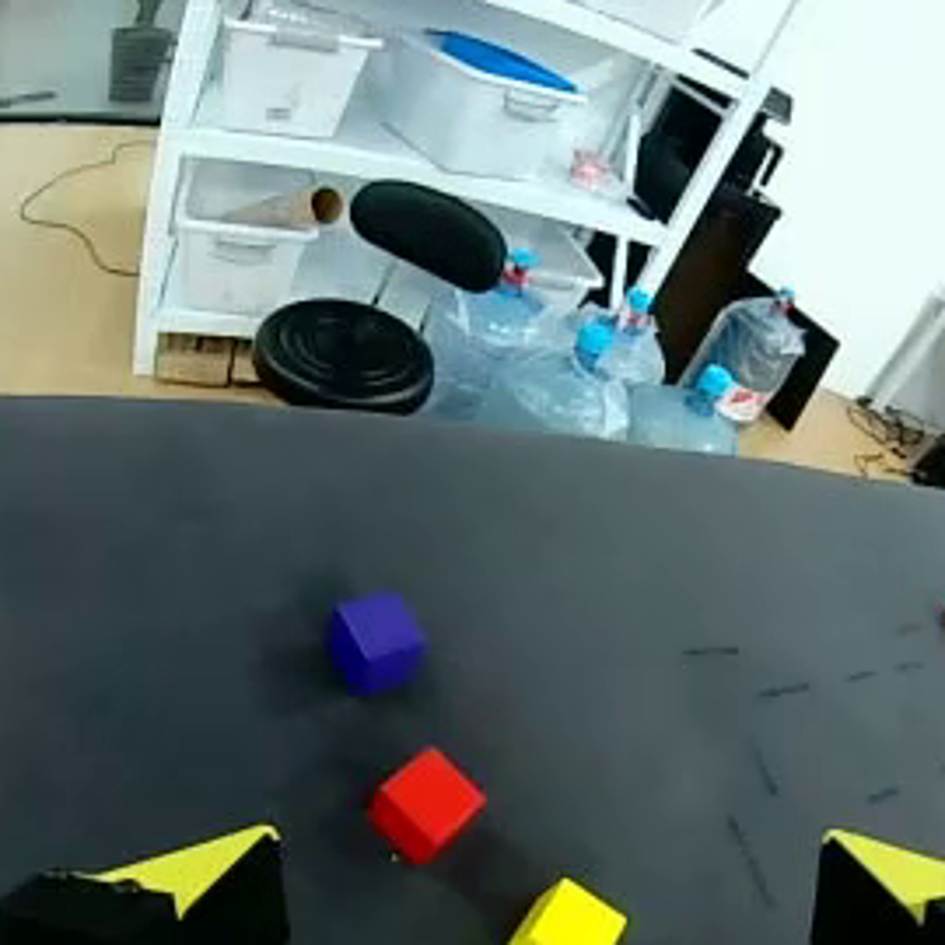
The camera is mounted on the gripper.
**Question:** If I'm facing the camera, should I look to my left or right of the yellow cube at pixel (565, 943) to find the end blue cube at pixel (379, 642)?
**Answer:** Right.

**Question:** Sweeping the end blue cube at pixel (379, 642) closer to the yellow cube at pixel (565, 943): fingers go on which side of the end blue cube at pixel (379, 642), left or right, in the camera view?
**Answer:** Left.

